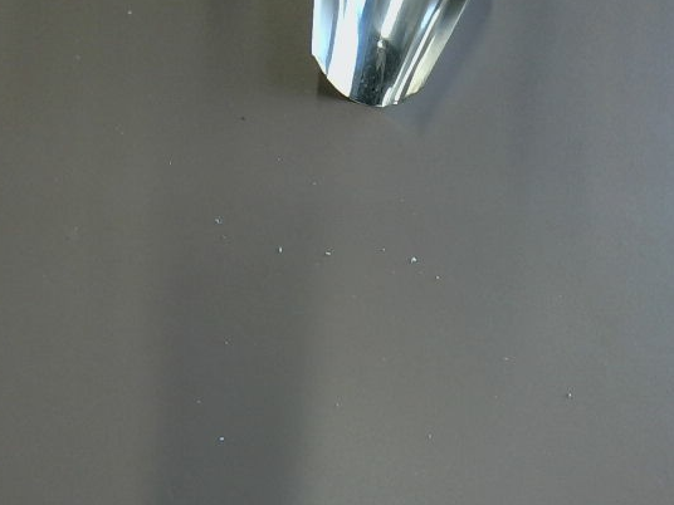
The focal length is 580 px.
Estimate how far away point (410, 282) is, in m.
0.350
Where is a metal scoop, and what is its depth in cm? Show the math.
Location: (380, 34)
Edges: (312, 45), (444, 45)
Apparent span = 444 - 312 = 132 px
Actual span: about 7.5 cm
Distance = focal length * actual span / apparent span = 580 * 7.5 / 132 = 33.0 cm
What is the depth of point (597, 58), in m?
0.344
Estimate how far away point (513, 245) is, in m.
0.347
